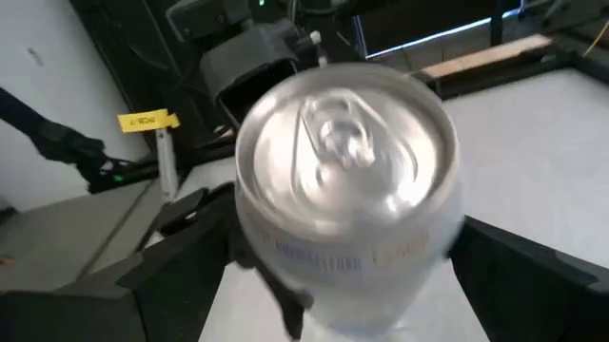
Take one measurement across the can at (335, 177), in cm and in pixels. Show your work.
Physical size ≈ 6.7 cm
Endpoints: (247, 114), (444, 256)
Size in pixels = √((444 − 247)² + (256 − 114)²) = 243 px
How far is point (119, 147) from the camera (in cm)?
295.6
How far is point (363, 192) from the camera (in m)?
0.077
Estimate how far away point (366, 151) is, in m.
0.079
